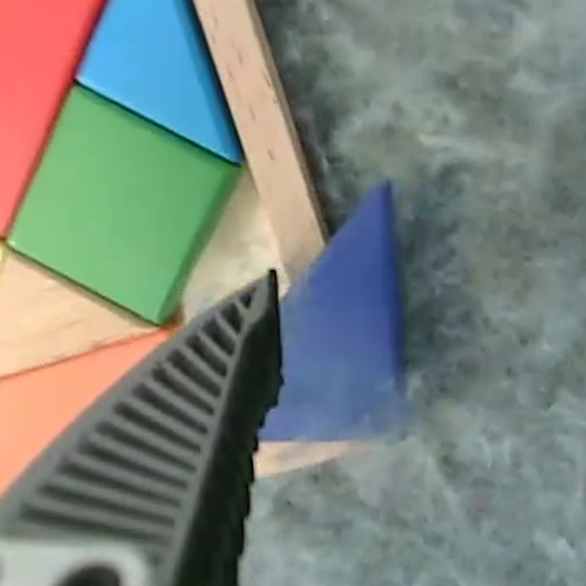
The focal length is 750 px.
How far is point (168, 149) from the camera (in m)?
0.142
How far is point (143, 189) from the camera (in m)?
0.144
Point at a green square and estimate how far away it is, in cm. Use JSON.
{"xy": [120, 202], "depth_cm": 14.5}
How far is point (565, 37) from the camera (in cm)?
14.0
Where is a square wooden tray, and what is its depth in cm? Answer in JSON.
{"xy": [239, 28], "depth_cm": 14.0}
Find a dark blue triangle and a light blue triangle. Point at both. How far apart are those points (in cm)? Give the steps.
Dark blue triangle: at (343, 318), depth ≈ 14.1 cm
Light blue triangle: at (151, 38), depth ≈ 14.1 cm
Gap in the image plane ≈ 6.4 cm
Depth gap = 14.1 − 14.1 = 0.0 cm
Straight-line distance = √(gap in the image plane² + depth gap²) = √(6.4² + 0.0²) = 6.4 cm
